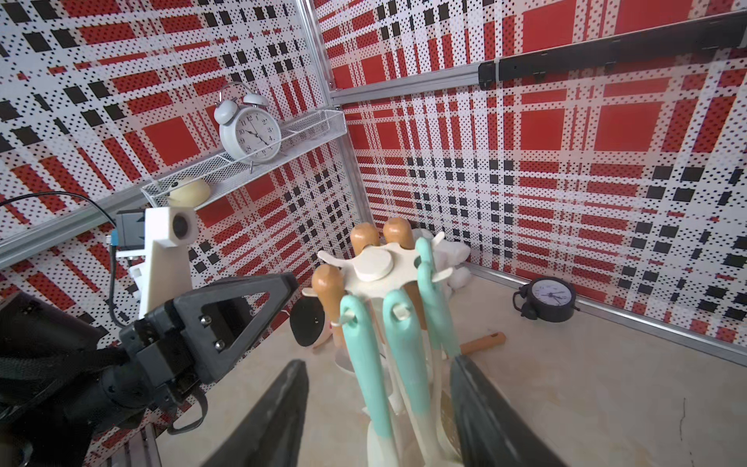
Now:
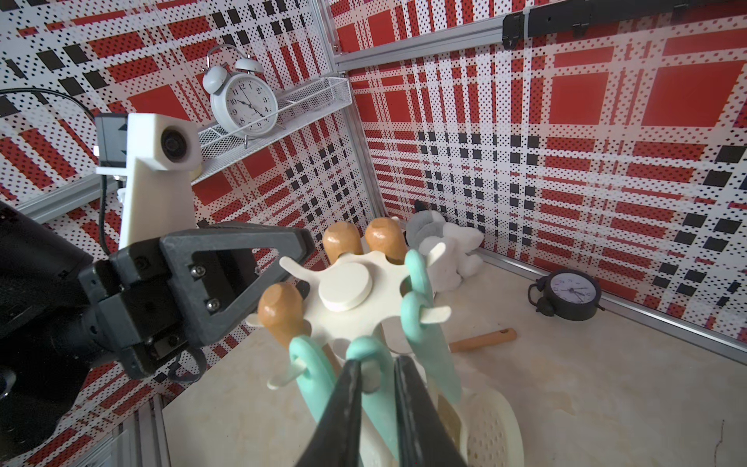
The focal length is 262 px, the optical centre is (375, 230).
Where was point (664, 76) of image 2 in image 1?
[606, 112]
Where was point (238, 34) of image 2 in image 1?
[245, 72]
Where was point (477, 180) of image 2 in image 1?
[462, 199]
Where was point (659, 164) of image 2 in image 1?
[611, 181]
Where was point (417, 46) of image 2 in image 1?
[405, 85]
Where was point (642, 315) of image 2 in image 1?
[612, 314]
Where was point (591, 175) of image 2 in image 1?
[558, 192]
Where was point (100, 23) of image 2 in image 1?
[123, 63]
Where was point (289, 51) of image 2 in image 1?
[289, 87]
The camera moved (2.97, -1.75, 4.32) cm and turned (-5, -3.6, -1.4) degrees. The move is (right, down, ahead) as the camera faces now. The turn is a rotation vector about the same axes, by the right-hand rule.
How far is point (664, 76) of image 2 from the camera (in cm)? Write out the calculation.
Match in image 1: (606, 112)
Lens distortion: small, but non-square pixels can throw off triangulation
Estimated depth ≈ 32.6 cm
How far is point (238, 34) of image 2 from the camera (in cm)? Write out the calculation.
Match in image 1: (245, 72)
Lens distortion: small, but non-square pixels can throw off triangulation
Estimated depth ≈ 53.1 cm
